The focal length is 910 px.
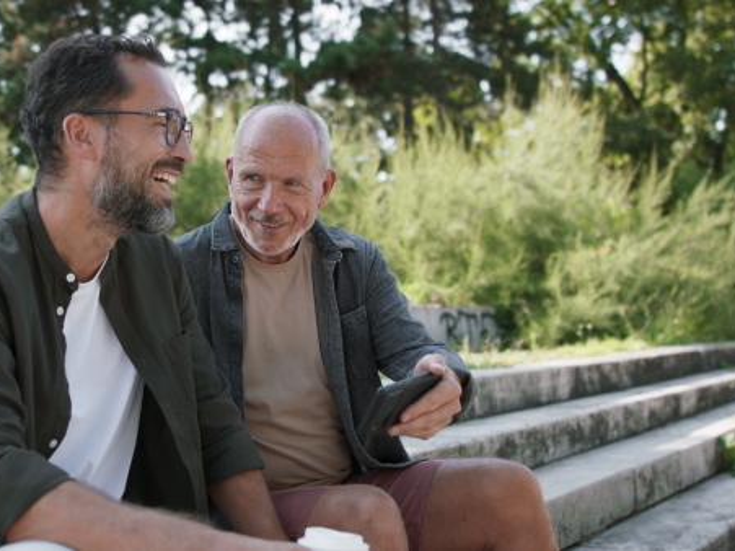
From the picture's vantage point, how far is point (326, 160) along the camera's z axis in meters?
2.80

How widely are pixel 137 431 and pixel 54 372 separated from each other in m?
0.33

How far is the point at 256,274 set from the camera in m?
2.70

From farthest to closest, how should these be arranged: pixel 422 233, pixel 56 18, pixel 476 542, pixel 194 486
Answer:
pixel 56 18 > pixel 422 233 > pixel 476 542 > pixel 194 486

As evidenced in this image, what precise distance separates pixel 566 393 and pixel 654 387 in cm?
147

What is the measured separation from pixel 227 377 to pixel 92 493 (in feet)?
3.19

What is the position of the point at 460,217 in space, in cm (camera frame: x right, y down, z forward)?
(98, -61, 964)

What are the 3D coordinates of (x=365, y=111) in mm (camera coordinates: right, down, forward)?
(-38, -3435, 19054)

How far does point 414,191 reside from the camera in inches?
384

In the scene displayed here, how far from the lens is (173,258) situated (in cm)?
227

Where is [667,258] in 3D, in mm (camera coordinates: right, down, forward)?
(3262, -186, 10071)

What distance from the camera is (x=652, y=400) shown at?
20.4 feet

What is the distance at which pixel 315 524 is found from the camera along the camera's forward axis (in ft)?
7.36

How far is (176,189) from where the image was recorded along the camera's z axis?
8915 millimetres

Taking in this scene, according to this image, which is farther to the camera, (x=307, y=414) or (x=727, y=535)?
(x=727, y=535)

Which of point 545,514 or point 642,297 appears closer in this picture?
point 545,514

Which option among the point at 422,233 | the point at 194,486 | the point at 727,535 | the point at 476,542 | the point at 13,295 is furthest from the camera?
the point at 422,233

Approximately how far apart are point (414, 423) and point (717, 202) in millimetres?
11939

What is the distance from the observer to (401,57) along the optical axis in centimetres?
1843

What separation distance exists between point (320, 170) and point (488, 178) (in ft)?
24.5

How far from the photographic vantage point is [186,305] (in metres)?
2.27

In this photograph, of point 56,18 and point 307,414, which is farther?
point 56,18

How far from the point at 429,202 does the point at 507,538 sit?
7.31m
